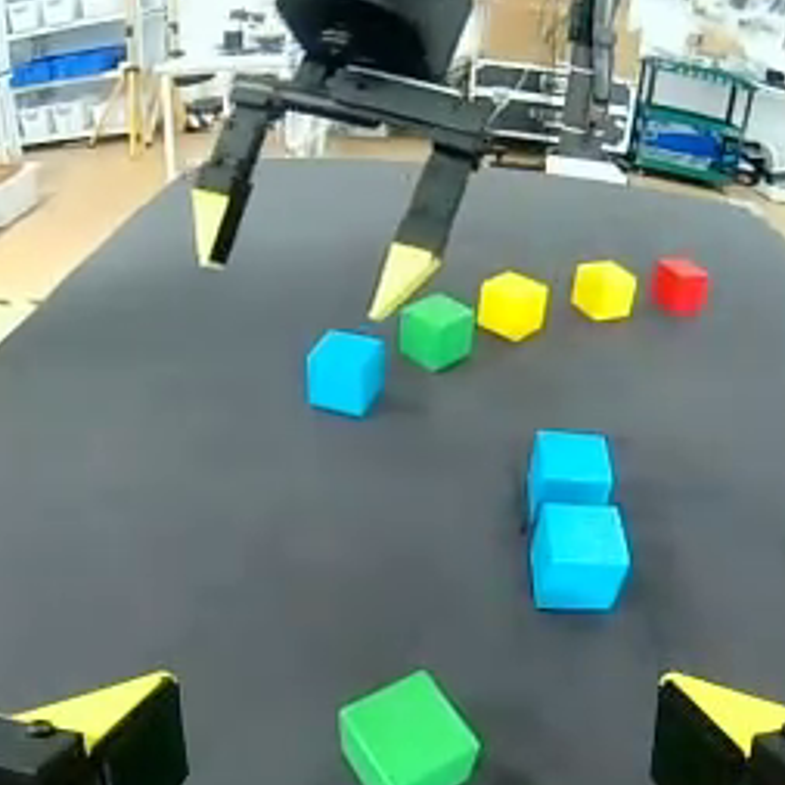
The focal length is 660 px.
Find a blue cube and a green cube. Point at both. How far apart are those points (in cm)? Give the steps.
Blue cube: at (578, 538), depth ≈ 23.7 cm
Green cube: at (404, 740), depth ≈ 16.9 cm
Gap in the image plane ≈ 7.8 cm
Depth gap = 23.7 − 16.9 = 6.8 cm
Total distance = √(gap in the image plane² + depth gap²) = √(7.8² + 6.8²) = 10.3 cm
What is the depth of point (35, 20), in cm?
308.9
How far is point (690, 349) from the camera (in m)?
0.415
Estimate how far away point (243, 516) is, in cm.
27.1
